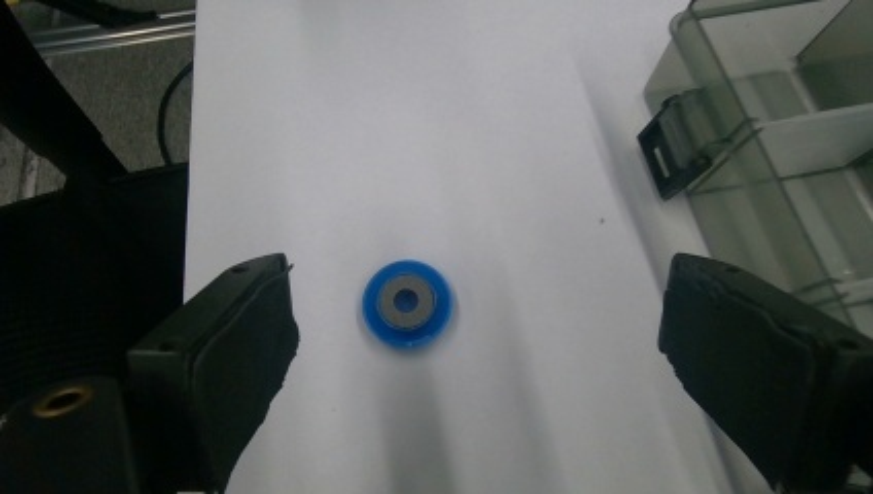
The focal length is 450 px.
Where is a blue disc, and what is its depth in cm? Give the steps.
Location: (408, 293)
Edges: (376, 273), (437, 334)
Size in pixels = √((437 − 376)² + (334 − 273)²) = 86 px
True size ≈ 2.9 cm
Distance = focal length × true size ÷ size in pixels = 450 × 2.9 ÷ 86 = 15.2 cm
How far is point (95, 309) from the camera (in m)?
0.190
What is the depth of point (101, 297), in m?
0.196
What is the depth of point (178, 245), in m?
0.260
